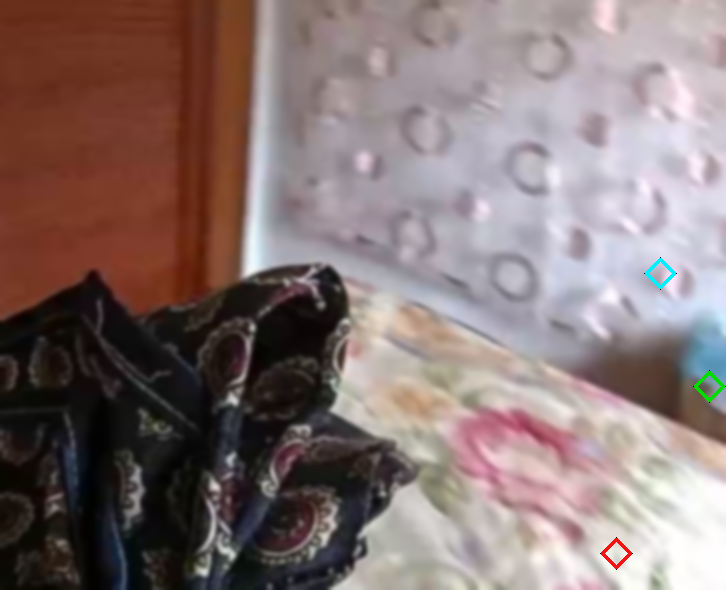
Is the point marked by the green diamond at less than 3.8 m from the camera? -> yes
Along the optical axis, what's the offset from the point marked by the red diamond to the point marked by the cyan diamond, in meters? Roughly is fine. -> 0.9 m
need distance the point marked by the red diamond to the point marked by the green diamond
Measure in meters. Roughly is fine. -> 0.9 m
